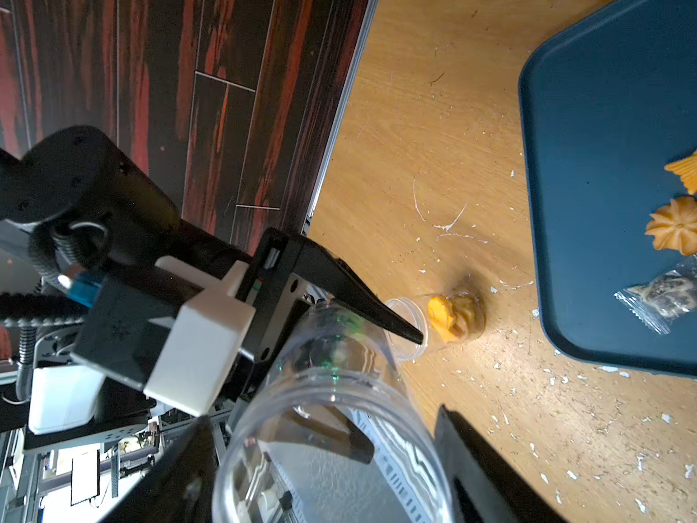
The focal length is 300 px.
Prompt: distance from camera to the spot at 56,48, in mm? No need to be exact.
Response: 390

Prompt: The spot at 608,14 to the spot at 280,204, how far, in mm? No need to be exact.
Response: 597

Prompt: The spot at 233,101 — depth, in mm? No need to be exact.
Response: 553

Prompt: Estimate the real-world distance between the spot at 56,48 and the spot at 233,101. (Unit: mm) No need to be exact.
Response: 257

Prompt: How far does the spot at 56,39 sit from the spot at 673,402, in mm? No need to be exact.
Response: 800

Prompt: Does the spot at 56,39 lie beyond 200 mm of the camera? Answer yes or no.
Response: Yes.

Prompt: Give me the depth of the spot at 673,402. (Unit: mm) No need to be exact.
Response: 283

